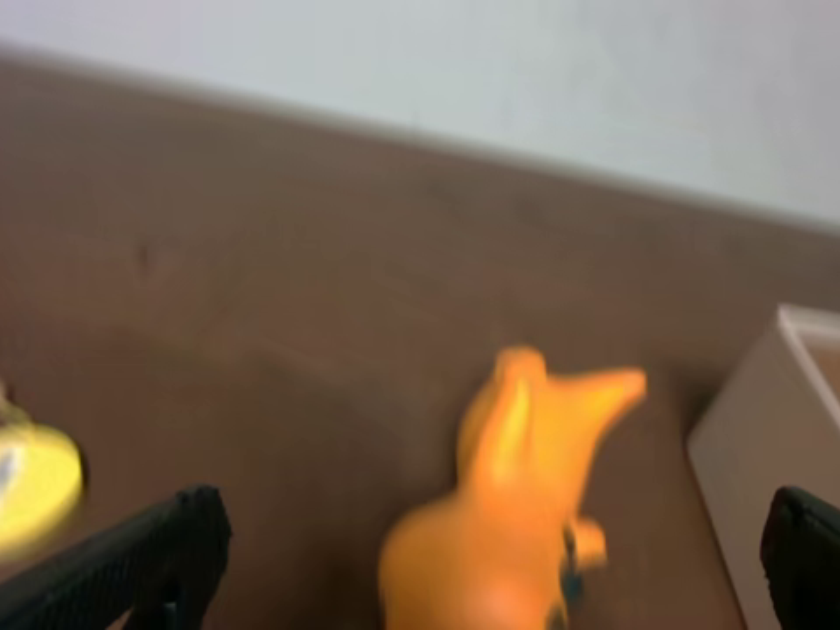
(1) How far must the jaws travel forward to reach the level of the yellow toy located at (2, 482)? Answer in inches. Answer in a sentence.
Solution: The axial distance from the jaws to the yellow toy located at (2, 482) is 3.8 in.
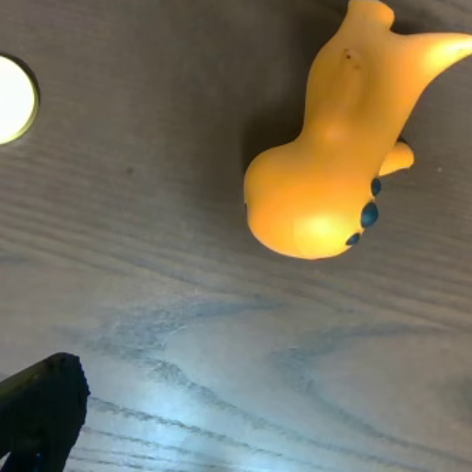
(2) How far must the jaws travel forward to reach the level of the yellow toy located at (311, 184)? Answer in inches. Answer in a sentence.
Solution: The axial distance from the jaws to the yellow toy located at (311, 184) is 5.2 in.
